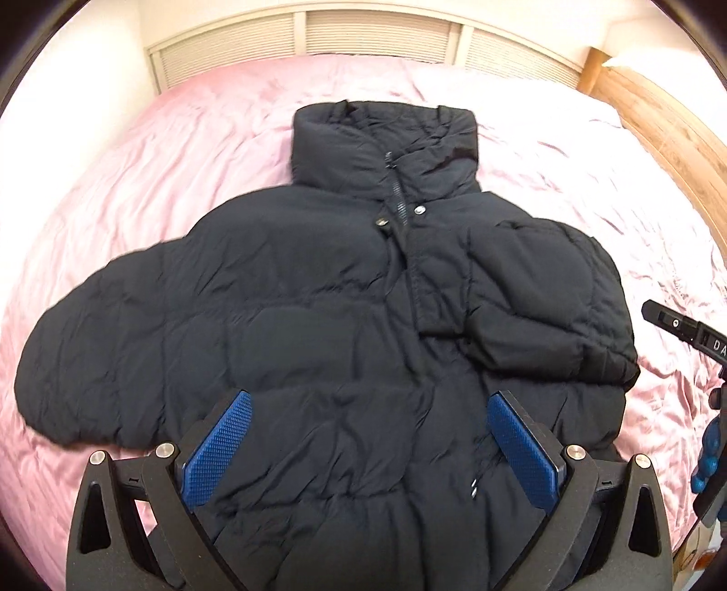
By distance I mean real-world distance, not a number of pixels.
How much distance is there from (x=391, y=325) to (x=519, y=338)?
112 millimetres

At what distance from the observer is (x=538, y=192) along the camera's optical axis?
41.0cm

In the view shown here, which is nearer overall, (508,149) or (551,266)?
(551,266)

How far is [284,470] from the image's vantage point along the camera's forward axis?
167 millimetres

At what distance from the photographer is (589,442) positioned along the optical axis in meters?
0.176

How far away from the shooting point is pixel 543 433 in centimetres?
7.2

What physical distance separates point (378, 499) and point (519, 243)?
0.257 metres

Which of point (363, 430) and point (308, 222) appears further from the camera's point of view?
point (308, 222)

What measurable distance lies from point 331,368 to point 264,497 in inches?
4.49

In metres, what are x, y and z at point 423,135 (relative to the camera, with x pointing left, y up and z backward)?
(-0.076, 0.248, -0.339)

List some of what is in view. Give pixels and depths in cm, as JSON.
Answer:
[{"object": "collar", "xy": [386, 141], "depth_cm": 33.8}, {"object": "black puffer jacket", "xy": [327, 328], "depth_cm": 23.6}]

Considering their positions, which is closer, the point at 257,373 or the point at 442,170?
the point at 257,373

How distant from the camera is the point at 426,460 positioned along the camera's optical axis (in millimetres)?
188

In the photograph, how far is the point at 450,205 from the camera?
31.1cm

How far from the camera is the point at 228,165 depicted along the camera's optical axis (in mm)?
375

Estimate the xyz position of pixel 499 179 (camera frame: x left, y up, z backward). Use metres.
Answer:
(-0.226, 0.229, -0.417)

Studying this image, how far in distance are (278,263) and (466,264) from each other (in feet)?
0.584

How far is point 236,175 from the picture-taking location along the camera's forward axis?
1.195 feet
